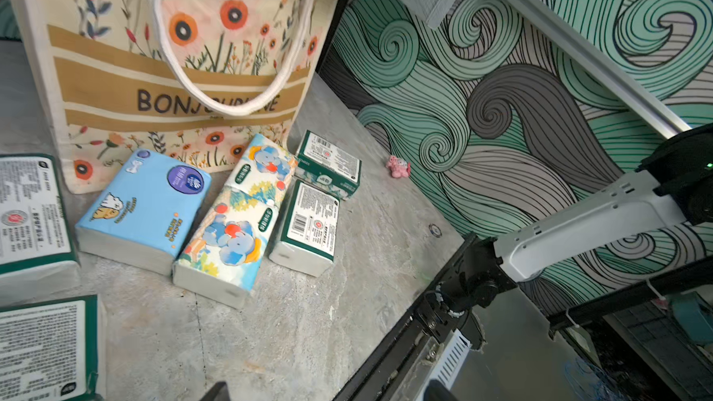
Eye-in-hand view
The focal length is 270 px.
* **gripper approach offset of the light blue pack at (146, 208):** 24.0 centimeters.
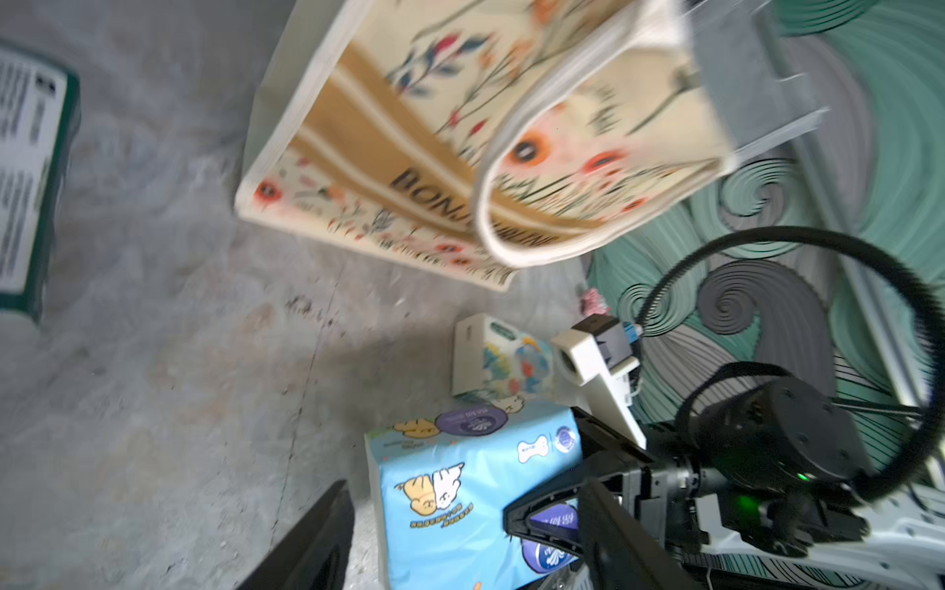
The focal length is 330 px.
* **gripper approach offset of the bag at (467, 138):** 18.4 centimeters.
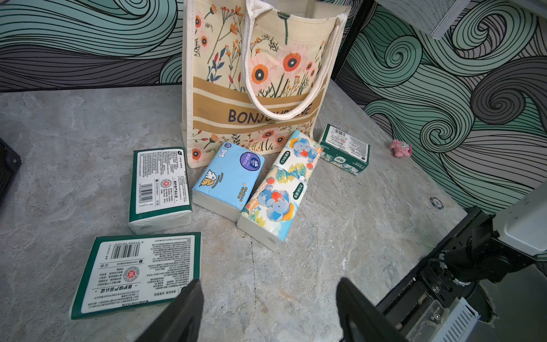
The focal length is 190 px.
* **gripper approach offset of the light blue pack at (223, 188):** 24.5 centimeters.
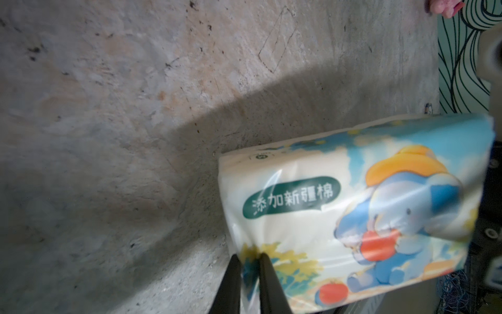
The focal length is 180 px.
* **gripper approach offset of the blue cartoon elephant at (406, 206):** 0.8 centimeters.
